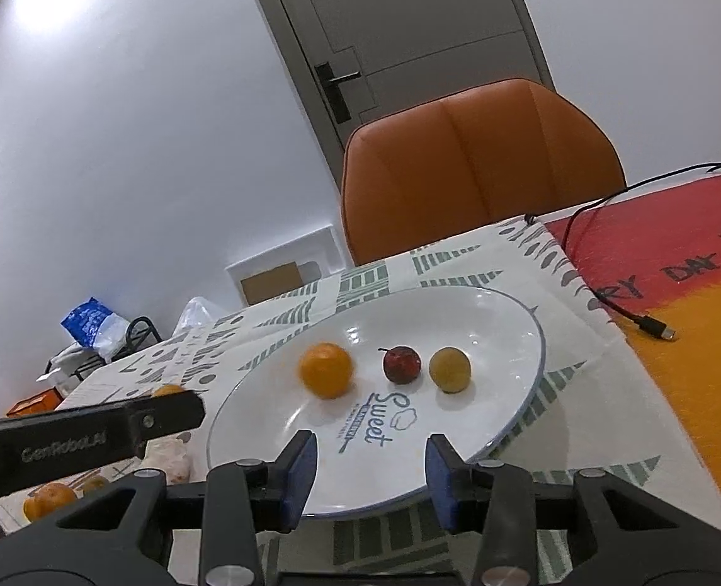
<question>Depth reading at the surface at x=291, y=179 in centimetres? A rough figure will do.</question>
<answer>approximately 174 centimeters</answer>
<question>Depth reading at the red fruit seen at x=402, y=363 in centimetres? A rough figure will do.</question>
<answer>approximately 30 centimeters</answer>
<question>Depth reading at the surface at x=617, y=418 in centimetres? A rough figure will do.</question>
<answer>approximately 20 centimeters</answer>
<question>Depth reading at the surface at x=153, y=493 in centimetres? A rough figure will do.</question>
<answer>approximately 8 centimeters</answer>
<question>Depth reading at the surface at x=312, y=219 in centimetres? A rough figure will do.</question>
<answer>approximately 180 centimeters</answer>
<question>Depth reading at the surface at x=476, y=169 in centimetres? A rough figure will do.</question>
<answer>approximately 79 centimeters</answer>
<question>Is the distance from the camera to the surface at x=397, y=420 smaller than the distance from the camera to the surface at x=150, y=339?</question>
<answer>yes</answer>
